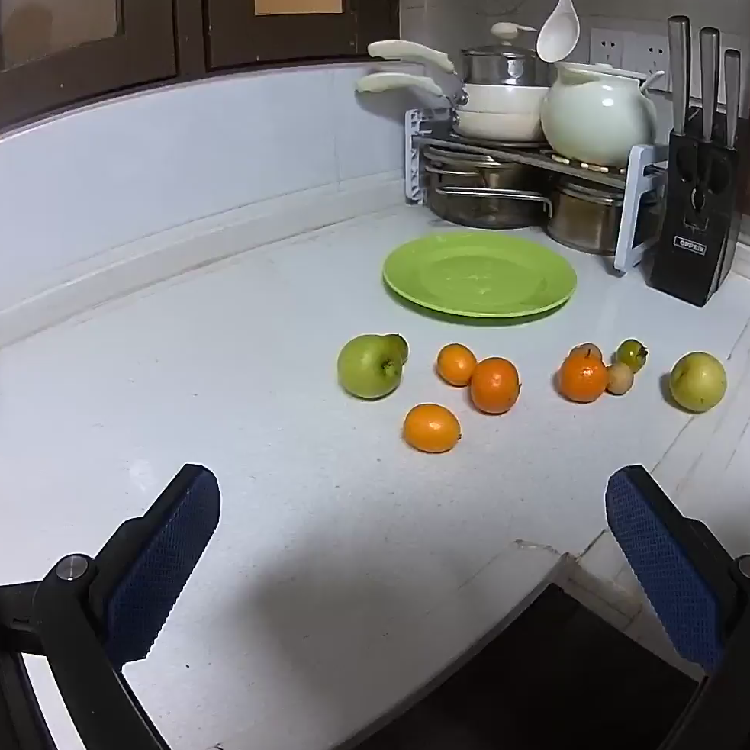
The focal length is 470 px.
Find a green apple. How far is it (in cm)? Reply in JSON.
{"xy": [369, 362], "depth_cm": 34.8}
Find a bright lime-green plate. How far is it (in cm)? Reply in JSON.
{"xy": [471, 273], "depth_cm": 55.8}
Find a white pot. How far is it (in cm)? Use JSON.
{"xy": [598, 111], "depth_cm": 48.6}
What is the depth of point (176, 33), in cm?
49.6
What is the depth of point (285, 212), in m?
0.660
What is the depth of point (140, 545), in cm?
7.0
